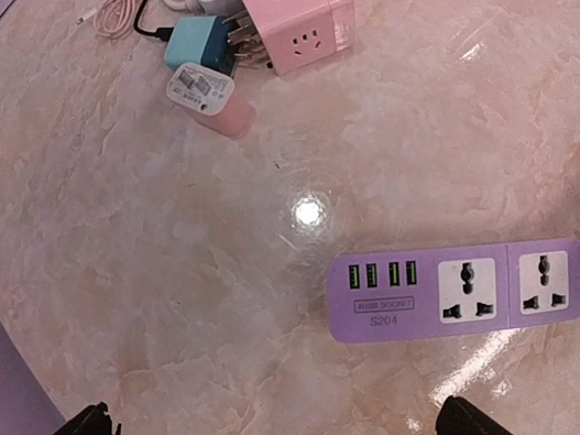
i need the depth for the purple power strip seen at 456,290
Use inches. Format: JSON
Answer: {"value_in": 7.7}
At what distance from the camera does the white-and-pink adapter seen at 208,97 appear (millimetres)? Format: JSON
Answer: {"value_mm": 217}
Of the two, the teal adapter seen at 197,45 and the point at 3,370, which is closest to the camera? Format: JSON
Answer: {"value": "teal adapter seen at 197,45"}
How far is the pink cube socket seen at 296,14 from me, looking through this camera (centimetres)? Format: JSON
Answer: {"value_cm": 19.6}
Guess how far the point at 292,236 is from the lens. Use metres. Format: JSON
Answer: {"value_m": 0.244}
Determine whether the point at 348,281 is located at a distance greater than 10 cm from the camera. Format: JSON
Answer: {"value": true}
